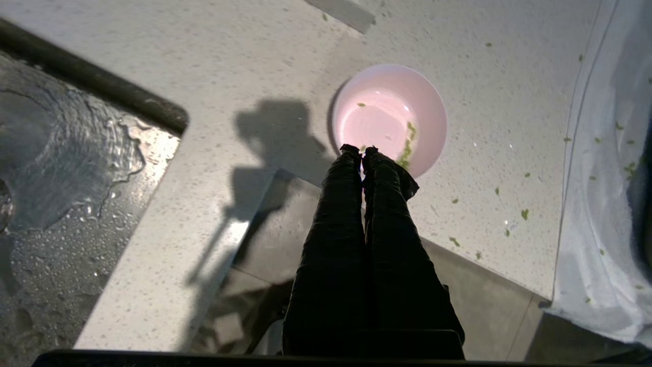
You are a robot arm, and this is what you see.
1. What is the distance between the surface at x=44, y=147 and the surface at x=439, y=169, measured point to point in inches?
15.7 in
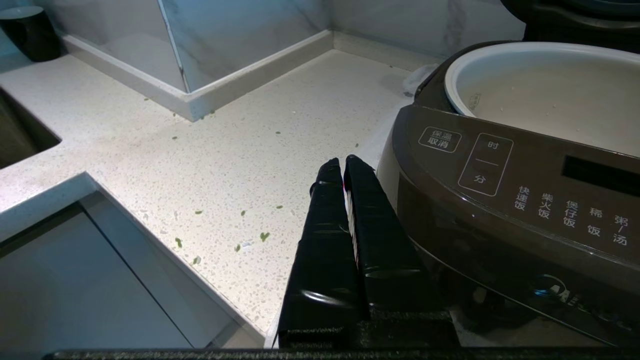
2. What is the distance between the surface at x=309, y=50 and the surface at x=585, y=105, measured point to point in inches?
21.0 in
